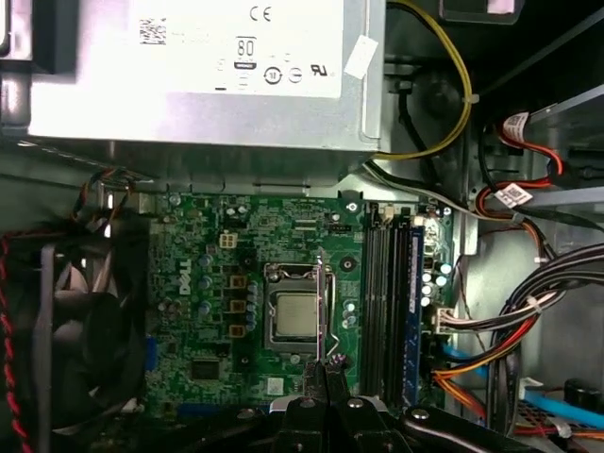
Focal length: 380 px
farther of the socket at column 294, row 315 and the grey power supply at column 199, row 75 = the socket
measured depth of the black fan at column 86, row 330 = 0.167 m
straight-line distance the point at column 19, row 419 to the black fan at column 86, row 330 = 0.042 m
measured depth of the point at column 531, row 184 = 0.227 m
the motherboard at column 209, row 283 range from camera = 0.277 m
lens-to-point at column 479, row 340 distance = 0.268 m
